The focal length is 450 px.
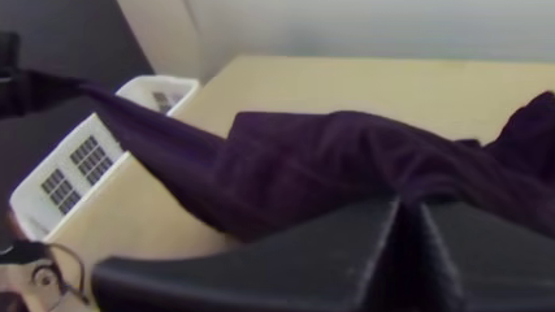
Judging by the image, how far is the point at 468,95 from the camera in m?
0.611

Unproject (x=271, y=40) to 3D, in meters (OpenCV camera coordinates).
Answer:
(-0.024, -0.313, 1.210)

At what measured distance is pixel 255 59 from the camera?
3.484 feet

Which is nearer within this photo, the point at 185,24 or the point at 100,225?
the point at 100,225

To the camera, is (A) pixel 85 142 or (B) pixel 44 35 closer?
(A) pixel 85 142

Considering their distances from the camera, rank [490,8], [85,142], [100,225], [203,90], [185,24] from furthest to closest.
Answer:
[185,24] > [85,142] > [203,90] > [100,225] > [490,8]

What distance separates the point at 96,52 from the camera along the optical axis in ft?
5.773

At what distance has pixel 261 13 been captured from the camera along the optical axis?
3.806ft

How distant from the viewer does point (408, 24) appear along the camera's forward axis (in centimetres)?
86.0

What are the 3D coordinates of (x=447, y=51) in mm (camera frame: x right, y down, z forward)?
(341, -211, 838)

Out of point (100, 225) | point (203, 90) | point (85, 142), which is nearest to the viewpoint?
point (100, 225)

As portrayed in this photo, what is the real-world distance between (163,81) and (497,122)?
908mm

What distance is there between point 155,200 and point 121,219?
0.080m

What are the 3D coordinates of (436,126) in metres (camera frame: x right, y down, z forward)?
(0.221, -0.039, 0.597)

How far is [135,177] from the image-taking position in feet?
2.891

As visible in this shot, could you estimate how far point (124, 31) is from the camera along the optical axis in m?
1.826

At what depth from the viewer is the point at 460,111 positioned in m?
0.595

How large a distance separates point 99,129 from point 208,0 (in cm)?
50.7

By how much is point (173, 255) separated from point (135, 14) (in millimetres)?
1348

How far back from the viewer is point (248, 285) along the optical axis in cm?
4.8

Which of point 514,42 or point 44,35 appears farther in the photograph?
point 44,35

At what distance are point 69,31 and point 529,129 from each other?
1741mm

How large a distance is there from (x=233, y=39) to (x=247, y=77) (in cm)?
39.1
